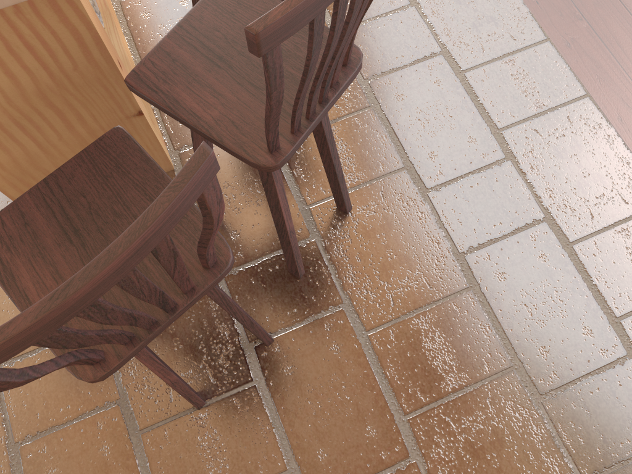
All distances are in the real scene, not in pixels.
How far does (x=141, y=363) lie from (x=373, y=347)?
797 mm

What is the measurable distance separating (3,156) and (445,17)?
1.80 m

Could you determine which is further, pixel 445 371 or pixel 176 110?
pixel 445 371

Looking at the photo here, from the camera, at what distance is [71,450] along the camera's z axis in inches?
69.9

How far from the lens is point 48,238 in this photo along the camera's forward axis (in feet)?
3.65

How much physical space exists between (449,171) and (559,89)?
604 mm

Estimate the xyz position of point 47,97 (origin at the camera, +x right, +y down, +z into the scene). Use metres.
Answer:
(-0.75, -0.39, 1.53)

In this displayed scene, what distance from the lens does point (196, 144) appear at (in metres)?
1.54

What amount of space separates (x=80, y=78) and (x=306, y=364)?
112 cm

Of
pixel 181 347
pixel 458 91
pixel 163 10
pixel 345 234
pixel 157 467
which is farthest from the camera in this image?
pixel 163 10

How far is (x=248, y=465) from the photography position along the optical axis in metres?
1.75

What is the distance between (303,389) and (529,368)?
2.50ft

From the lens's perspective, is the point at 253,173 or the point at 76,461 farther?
the point at 253,173

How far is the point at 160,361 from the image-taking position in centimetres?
140

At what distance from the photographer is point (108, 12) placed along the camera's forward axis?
213 cm

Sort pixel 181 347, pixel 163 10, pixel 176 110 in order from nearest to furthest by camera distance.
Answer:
pixel 176 110 < pixel 181 347 < pixel 163 10

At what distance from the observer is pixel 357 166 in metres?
2.11

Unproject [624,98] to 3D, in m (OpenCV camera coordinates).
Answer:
(1.24, -0.56, 2.20)

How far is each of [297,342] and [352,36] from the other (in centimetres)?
112

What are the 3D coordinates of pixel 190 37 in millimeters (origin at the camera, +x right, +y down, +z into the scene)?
(-294, -466, 1281)

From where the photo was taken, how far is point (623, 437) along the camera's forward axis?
5.79 feet

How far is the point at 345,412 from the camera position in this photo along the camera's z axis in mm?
1803

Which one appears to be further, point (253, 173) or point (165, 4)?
point (165, 4)
